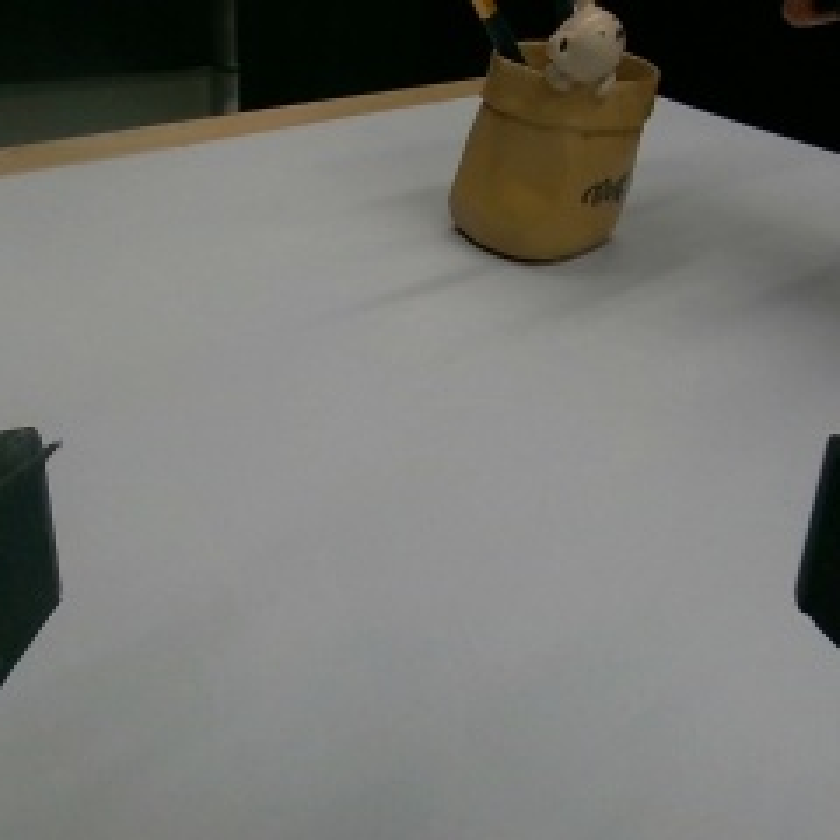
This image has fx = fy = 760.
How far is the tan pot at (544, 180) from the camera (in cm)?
33.8
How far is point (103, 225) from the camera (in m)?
0.344
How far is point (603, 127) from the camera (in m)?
0.309
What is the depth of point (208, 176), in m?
0.399
